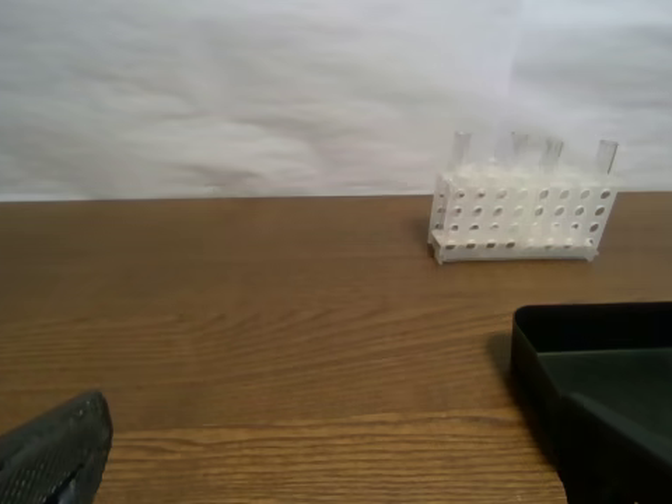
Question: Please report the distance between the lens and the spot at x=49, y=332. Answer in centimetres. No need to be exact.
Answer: Somewhere near 38 centimetres.

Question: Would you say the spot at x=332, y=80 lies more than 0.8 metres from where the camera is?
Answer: No.

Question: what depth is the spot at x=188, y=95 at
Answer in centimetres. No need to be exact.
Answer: It's roughly 56 centimetres from the lens.

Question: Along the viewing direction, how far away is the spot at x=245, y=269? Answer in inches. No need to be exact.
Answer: I'd estimate 19 inches.

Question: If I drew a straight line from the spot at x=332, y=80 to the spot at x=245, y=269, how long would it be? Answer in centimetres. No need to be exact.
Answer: My estimate is 27 centimetres.

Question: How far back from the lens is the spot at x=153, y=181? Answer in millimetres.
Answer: I'd say 607 millimetres.

